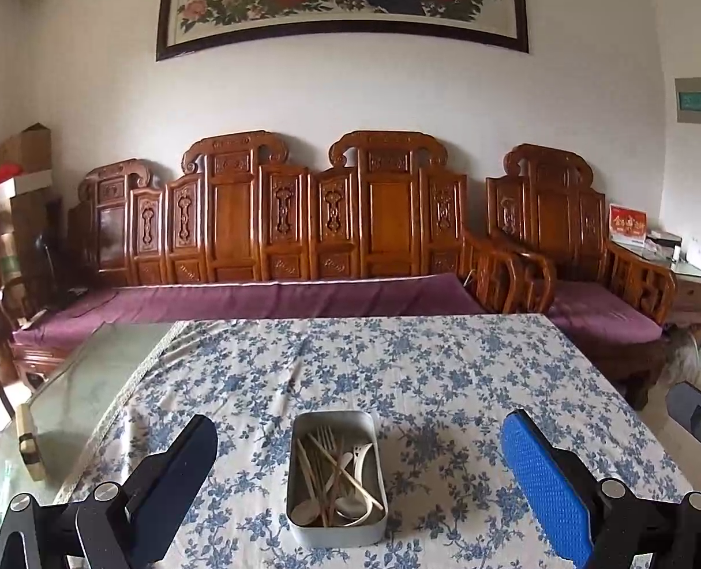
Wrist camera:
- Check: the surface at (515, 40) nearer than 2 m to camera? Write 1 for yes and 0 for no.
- 1
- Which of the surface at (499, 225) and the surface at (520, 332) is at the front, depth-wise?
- The surface at (520, 332)
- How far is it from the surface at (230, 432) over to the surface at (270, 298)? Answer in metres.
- Approx. 0.8 m
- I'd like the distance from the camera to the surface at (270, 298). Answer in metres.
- Approx. 1.3 m
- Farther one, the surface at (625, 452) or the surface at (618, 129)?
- The surface at (618, 129)
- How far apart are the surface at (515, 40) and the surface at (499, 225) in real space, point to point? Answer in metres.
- Approx. 1.0 m
